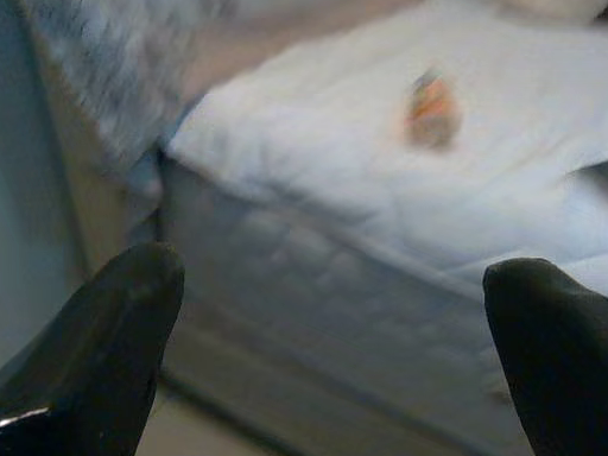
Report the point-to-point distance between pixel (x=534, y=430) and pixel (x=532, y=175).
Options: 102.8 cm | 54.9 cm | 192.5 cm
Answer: 54.9 cm
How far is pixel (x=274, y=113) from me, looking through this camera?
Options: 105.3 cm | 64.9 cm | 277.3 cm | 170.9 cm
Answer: 64.9 cm
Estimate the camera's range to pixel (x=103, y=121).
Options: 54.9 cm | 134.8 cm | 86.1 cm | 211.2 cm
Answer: 54.9 cm
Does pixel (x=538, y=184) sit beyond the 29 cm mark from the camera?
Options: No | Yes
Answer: Yes
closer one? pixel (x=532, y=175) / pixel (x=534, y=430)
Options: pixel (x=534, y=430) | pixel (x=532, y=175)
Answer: pixel (x=534, y=430)
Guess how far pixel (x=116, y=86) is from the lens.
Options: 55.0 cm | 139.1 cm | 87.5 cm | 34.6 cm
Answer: 55.0 cm
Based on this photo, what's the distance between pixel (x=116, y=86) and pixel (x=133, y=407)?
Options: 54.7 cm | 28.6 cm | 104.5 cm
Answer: 54.7 cm
